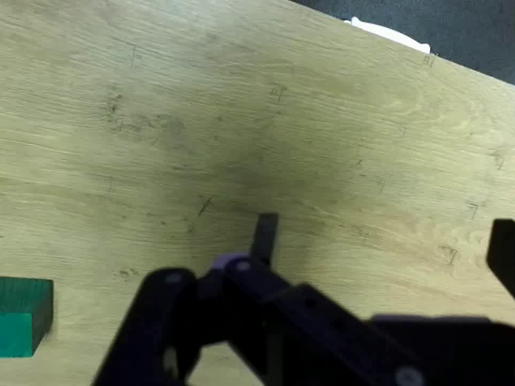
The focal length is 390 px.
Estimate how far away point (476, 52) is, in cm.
118.9
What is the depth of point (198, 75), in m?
0.332
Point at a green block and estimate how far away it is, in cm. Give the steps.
Position in the image: (6, 317)
Endpoints: (8, 276), (8, 357)
Apparent size = 357 - 276 = 81 px
True size ≈ 7.2 cm
Depth = focal length · true size / apparent size = 390 · 7.2 / 81 = 34.7 cm
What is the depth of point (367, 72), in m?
0.357
